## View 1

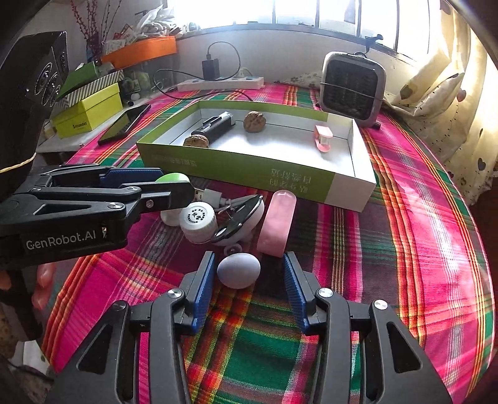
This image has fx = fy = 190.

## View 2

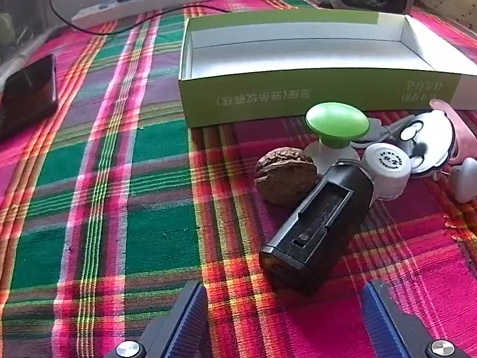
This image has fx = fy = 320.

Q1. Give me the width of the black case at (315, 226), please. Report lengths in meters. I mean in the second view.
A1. The black case at (315, 226): about 0.027 meters.

